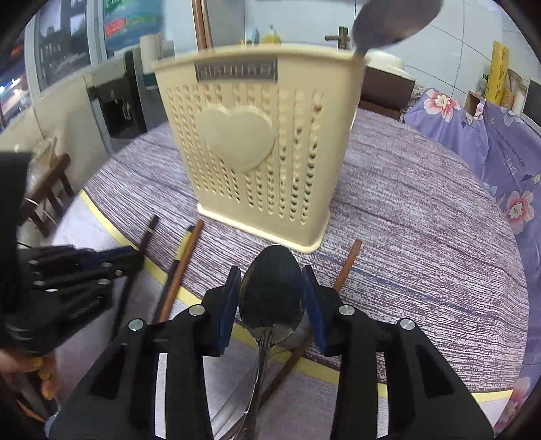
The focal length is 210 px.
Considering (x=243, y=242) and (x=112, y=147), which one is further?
(x=112, y=147)

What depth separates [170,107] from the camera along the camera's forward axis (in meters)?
0.124

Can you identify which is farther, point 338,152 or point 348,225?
point 348,225

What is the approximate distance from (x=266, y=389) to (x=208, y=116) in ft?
0.605

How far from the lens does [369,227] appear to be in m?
0.200

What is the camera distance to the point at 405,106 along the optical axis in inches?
20.18

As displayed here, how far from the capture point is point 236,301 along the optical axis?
0.102 m

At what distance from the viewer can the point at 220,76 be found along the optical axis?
93mm

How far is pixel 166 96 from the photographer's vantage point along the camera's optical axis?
117mm

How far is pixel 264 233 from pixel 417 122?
0.655 meters

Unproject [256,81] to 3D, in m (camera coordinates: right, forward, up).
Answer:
(-0.007, 0.089, 0.069)

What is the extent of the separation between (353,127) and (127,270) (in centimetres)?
42.9

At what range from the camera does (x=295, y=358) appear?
0.120 m

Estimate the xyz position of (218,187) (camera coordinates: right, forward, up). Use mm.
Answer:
(-46, 174, 27)

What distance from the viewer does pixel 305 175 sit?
0.406ft

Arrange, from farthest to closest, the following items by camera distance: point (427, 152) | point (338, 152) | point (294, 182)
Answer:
point (427, 152), point (294, 182), point (338, 152)

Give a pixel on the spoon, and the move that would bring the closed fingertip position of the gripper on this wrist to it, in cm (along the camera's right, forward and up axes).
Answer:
(272, 294), offset (-0.1, -2.6, -0.3)

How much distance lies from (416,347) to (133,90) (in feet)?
3.165
